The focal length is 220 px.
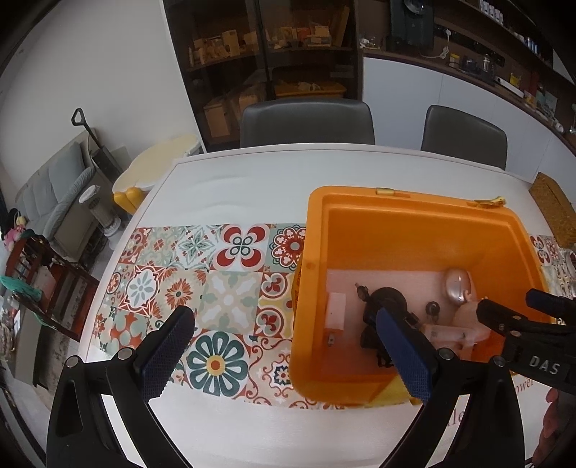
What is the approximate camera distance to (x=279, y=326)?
28.7cm

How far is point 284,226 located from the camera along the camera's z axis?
0.393 metres

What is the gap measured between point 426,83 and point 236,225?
1.032 metres

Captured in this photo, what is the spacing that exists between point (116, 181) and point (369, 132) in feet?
5.033

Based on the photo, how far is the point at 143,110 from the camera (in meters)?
1.155

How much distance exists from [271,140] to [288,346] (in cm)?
53.6

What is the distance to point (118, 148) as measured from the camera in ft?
4.537

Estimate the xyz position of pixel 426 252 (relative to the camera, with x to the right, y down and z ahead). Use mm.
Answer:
(188, 10, 253)

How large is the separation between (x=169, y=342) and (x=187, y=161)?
652 mm

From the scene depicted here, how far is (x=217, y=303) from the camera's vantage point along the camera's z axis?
0.316m

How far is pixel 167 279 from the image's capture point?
1.149 feet

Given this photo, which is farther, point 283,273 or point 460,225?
point 283,273

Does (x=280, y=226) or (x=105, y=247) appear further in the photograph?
(x=105, y=247)

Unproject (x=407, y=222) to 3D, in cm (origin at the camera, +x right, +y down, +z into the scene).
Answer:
(13.6, -2.5, 22.0)

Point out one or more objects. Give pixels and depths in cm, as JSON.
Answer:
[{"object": "runner", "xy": [187, 288], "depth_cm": 33.7}]

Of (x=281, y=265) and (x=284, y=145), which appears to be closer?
(x=281, y=265)

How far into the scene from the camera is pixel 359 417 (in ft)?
0.651

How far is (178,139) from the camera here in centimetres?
135.2
